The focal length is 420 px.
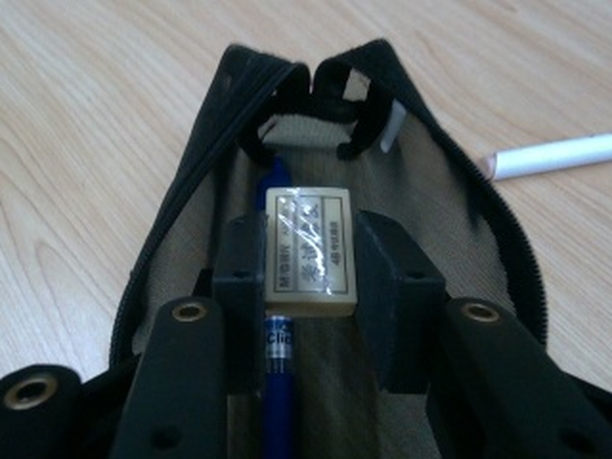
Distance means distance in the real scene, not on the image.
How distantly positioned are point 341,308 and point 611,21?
0.885ft

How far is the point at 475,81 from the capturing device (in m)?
0.228

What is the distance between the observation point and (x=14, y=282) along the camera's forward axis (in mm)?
164

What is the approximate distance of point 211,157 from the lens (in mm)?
106

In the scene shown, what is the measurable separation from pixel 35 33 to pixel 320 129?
0.584ft

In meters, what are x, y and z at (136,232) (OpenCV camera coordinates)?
(-0.075, 0.001, 0.178)

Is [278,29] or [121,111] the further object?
[278,29]

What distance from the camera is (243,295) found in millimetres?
74

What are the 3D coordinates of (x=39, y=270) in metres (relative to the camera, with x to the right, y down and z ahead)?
(-0.114, 0.018, 0.167)

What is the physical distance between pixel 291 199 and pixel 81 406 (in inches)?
2.48

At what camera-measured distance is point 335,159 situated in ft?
0.657

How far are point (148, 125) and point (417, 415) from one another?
0.578 ft

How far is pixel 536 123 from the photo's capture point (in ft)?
0.717

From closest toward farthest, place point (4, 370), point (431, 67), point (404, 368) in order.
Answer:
1. point (404, 368)
2. point (4, 370)
3. point (431, 67)

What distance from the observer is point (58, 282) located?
6.52 inches

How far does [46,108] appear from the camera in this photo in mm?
203

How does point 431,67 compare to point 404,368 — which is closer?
point 404,368

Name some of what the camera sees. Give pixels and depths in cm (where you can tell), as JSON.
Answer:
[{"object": "white pen", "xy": [582, 150], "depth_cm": 20.0}, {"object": "cream eraser", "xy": [308, 238], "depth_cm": 9.6}, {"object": "blue pen", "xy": [276, 352], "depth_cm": 15.0}, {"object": "black pencil case", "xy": [180, 220]}]
